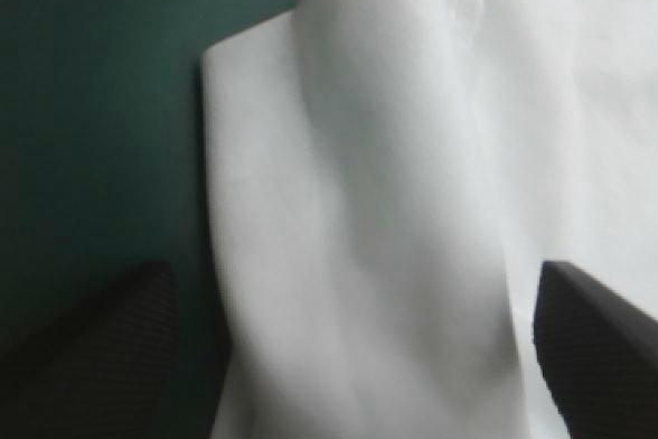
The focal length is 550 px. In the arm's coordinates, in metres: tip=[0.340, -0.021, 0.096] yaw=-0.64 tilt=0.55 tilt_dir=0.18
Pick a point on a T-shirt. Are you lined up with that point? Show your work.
T-shirt: at (448, 195)
Where the gripper would land: (360, 300)
Gap right in the image ≈ 0.016 m
Gap up in the image ≈ 0.022 m
Image right, in the arm's axes = (cos(yaw), sin(yaw)) = (cos(-0.64), sin(-0.64)) = (0.802, -0.597)
Image up, in the arm's axes = (-sin(yaw), cos(yaw)) = (0.597, 0.802)
Move = gap right * image right + gap up * image up = 0.016 * (0.802, -0.597) + 0.022 * (0.597, 0.802) = (0.026, 0.008) m
Goal = tip + move = (0.340, -0.021) + (0.026, 0.008) = (0.366, -0.013) m
Distance to move = sqrt(0.026^2 + 0.008^2) = 0.027 m
Lined up (within 0.02 m)? 0.027 >= 0.02, so no
